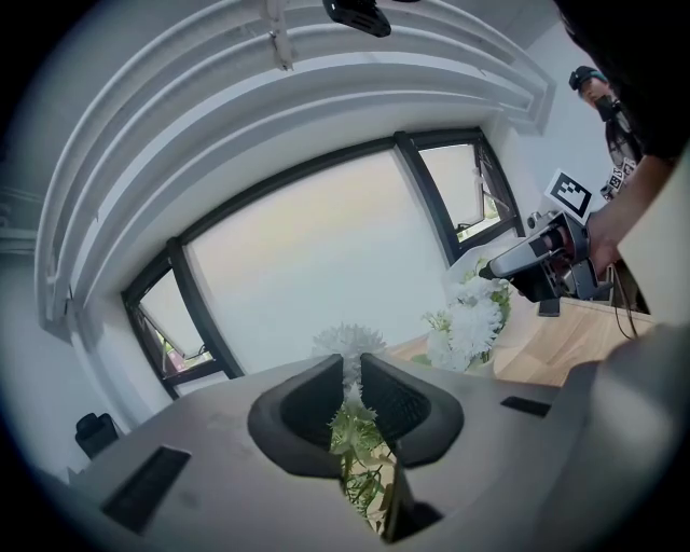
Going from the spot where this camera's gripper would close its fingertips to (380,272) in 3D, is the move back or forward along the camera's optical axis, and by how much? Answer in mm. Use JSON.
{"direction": "forward", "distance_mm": 832}

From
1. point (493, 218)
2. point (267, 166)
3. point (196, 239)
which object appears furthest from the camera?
point (493, 218)

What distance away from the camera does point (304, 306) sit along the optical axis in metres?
0.912

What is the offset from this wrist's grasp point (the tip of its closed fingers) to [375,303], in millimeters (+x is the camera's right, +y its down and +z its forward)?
(165, 114, 841)

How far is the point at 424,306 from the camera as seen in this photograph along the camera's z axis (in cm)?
98.5

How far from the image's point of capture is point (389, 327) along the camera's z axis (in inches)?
38.15

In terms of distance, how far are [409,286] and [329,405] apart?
0.965 metres

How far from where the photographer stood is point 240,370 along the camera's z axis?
0.875 metres

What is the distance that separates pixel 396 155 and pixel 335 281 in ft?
2.977

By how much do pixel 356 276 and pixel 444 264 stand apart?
0.603m

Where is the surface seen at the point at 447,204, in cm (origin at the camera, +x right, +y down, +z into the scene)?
(78.6, -55.3, 108.8)

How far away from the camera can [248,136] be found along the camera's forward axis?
1.663 feet

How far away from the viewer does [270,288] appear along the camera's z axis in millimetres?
889

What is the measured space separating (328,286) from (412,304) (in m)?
0.535

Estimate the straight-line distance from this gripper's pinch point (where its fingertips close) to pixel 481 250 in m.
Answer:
0.724

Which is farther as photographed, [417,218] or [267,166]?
[417,218]

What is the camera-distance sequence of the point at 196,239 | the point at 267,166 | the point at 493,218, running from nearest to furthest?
1. the point at 267,166
2. the point at 196,239
3. the point at 493,218

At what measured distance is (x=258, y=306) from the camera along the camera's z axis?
889mm

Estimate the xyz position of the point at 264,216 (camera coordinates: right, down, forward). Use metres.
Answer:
(-0.474, -0.344, 0.855)

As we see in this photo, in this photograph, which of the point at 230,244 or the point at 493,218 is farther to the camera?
the point at 493,218

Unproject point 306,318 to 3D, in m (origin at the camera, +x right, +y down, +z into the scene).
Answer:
(-0.232, 0.253, 0.917)

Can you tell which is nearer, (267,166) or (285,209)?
(267,166)

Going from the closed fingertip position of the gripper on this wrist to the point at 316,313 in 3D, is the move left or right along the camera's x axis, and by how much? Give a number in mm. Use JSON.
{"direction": "left", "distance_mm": 183}

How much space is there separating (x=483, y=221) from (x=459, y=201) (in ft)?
1.230

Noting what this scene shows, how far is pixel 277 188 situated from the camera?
2.714 feet

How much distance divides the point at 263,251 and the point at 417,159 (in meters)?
1.092

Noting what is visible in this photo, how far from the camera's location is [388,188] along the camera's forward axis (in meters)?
0.920
